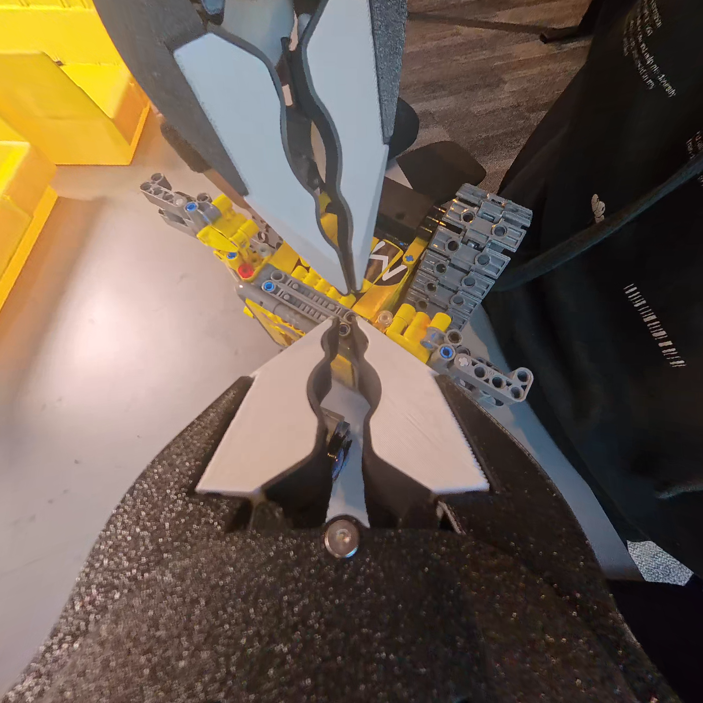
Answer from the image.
<question>Estimate the camera's range to the long grey ribbed bar near (304, 300).</question>
<answer>Somewhere near 15.7 cm.</answer>
<question>please estimate depth for pixel (274, 171)</question>
<answer>Approximately 10.9 cm.</answer>
<question>What's the as-the-crow-flies distance from the grey link track near (471, 251) to the long grey ribbed bar near (304, 300)?</question>
<answer>Somewhere around 8.9 cm.</answer>
<question>What is the direct line distance between the perforated grey beam near (490, 376) and the brick-built vehicle model near (384, 304)?</question>
<answer>Roughly 6.4 cm.</answer>
<question>depth from camera for the grey link track near (471, 251)</question>
<answer>About 14.8 cm.</answer>
<question>which one is more distant the brick-built vehicle model near (384, 304) or the perforated grey beam near (490, 376)</question>
<answer>That would be the brick-built vehicle model.</answer>
<question>Looking at this photo, what's the depth of pixel (398, 341)?</question>
<answer>13.8 cm from the camera.</answer>
